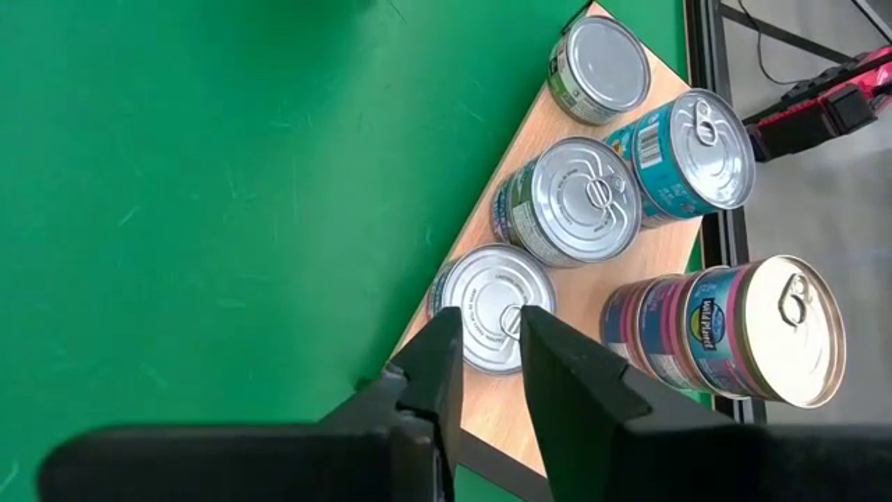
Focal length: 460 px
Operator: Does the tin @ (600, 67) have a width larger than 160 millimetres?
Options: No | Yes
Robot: No
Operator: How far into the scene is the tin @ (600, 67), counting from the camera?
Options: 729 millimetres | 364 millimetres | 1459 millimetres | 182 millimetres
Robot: 364 millimetres
